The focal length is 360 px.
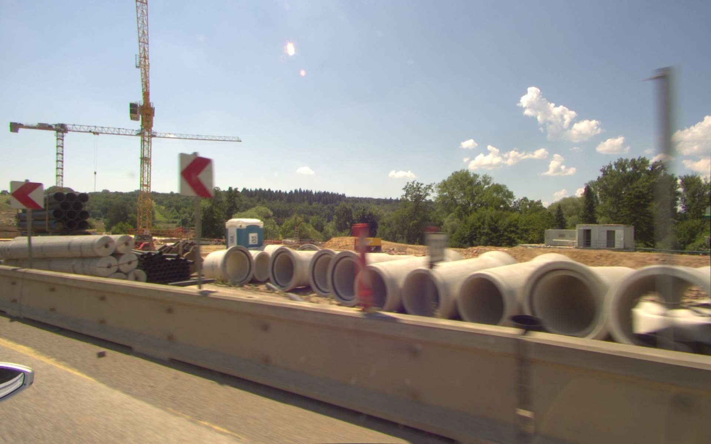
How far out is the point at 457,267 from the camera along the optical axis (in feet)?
24.9

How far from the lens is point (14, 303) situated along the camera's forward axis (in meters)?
6.45

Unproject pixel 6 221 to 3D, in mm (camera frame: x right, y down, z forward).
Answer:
(-31942, -685, 33211)

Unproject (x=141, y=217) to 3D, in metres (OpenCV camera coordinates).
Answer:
(-45.74, -2.23, 77.50)

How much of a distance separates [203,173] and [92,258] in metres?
5.81

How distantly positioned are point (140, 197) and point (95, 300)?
83.9 m

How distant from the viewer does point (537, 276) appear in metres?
5.99

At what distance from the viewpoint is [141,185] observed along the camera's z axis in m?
77.1

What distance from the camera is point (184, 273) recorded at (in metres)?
10.1

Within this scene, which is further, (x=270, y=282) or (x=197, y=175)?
(x=270, y=282)

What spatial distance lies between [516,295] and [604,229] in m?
46.3

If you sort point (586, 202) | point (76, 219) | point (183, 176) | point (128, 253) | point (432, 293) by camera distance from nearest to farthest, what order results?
point (183, 176)
point (432, 293)
point (128, 253)
point (76, 219)
point (586, 202)

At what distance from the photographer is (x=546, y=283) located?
19.7 ft

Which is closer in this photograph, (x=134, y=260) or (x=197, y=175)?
(x=197, y=175)

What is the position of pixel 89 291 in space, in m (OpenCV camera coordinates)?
(-3.80, 0.86, 5.18)

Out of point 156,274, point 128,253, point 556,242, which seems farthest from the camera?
point 556,242

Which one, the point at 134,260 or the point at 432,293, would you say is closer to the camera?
the point at 432,293

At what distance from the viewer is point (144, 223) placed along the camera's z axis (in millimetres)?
76385

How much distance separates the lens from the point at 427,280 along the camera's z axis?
7966mm

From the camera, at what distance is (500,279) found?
6313mm

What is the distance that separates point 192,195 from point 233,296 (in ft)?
12.8

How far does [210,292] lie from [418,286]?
4796mm

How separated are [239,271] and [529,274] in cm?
962
